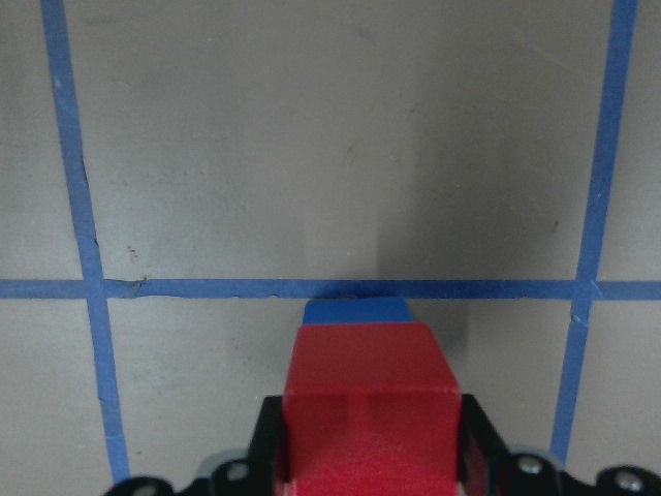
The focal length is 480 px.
Prompt: How far off is the red block seen at <372, 398> from whoever took this picture? [m]
It may not be in the frame, in which case answer 'N/A'.
Response: Around 0.132 meters.

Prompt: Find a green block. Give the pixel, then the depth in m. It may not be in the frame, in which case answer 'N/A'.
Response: N/A

Prompt: What is the depth value of the blue block seen at <356, 310>? [m]
It may not be in the frame, in which case answer 'N/A'.
Response: The blue block seen at <356, 310> sits about 0.219 meters away.

Prompt: Let me check the distance from pixel <48, 29> to pixel <362, 212>. [m]
Response: Estimated: 0.155 meters.

